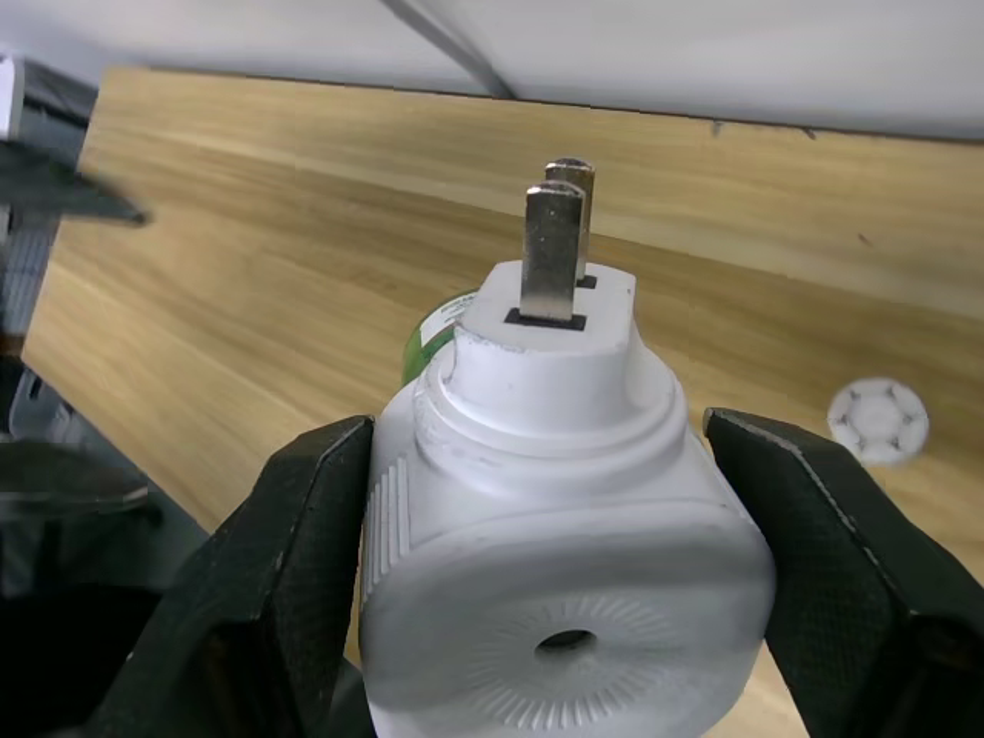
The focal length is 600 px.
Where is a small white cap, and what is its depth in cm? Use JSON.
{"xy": [877, 415], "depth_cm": 20.1}
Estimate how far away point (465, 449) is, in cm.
7.4
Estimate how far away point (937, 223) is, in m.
0.20
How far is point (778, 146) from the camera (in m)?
0.23
